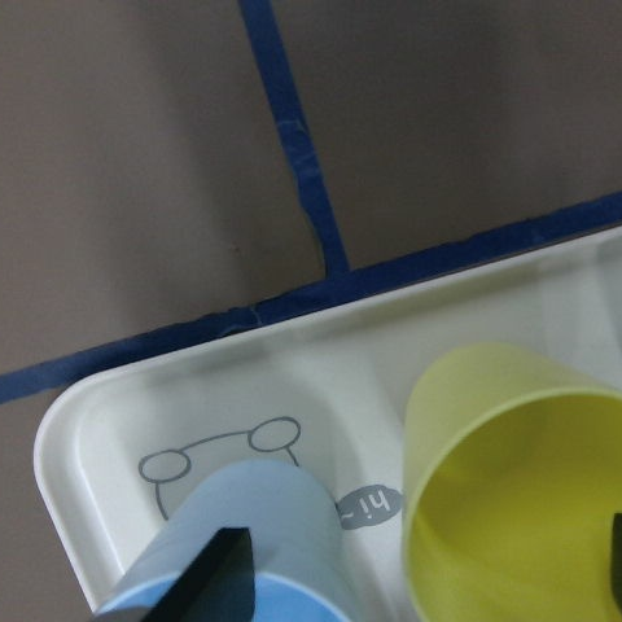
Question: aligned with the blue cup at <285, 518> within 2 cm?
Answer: nope

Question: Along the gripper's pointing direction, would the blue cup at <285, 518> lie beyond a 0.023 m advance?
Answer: nope

